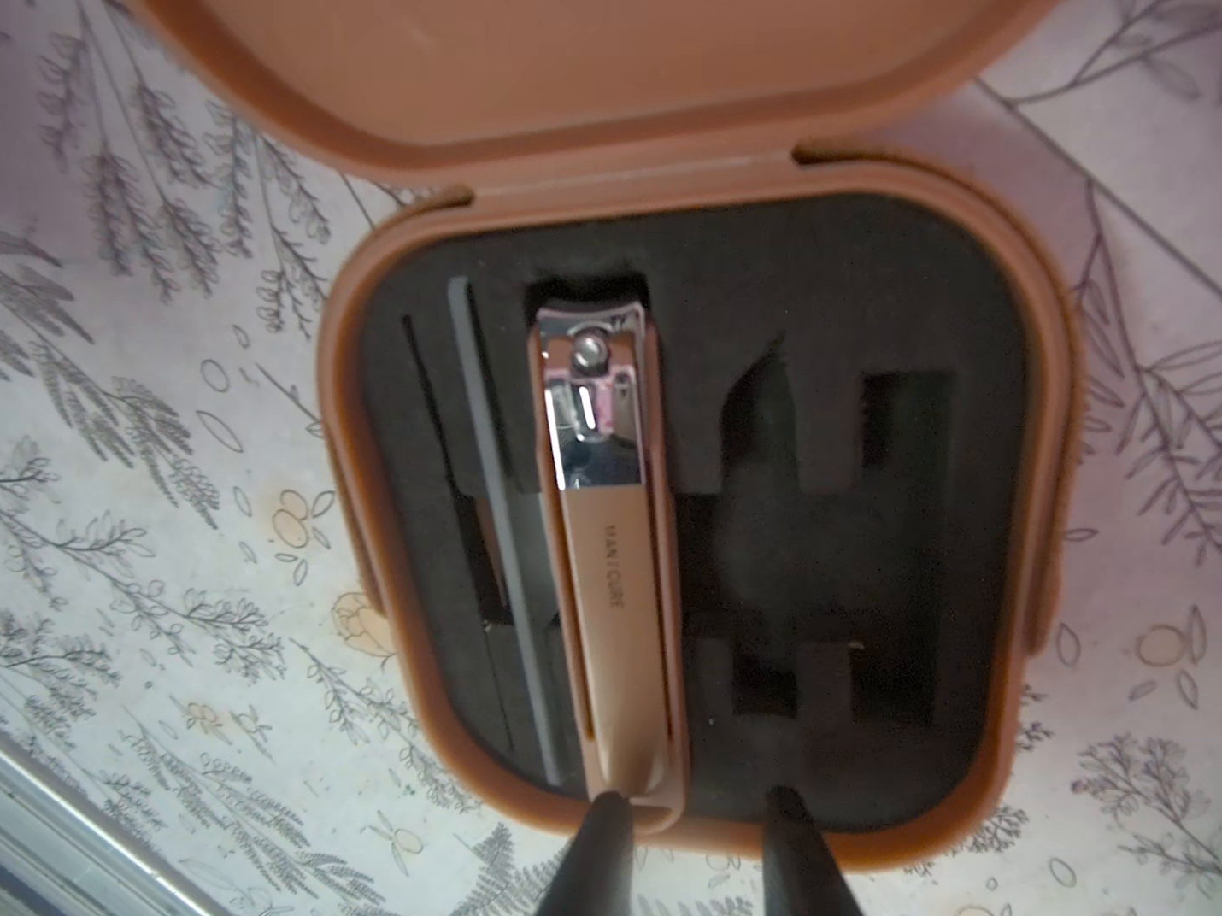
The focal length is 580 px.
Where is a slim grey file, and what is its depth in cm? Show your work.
Position in the image: (508, 531)
Endpoints: (455, 277), (552, 785)
Size in the image = √((552 - 455)² + (785 - 277)²) = 517 px
Actual size ≈ 9.1 cm
Depth = focal length × actual size / size in the image = 580 × 9.1 / 517 = 10.2 cm
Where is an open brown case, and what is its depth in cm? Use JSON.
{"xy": [1046, 531], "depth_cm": 7.9}
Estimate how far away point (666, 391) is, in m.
0.087
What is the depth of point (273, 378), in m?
0.115
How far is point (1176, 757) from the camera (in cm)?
10.5
